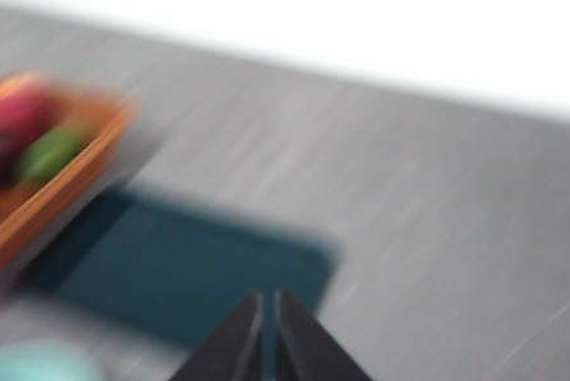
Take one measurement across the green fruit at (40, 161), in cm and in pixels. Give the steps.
Real size ≈ 7.8 cm
Edge pixels: (18, 180), (77, 131)
Apparent size = √((77 - 18)² + (180 - 131)²) = 77 px
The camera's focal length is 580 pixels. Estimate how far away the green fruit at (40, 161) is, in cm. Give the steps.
Distance = focal length × real size / apparent size = 580 × 7.8 / 77 = 58.8 cm
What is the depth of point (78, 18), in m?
1.002
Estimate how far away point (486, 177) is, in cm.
68.5
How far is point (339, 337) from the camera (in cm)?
49.9
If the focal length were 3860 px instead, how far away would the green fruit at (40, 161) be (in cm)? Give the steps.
Distance = focal length × real size / apparent size = 3860 × 7.8 / 77 = 391.0 cm
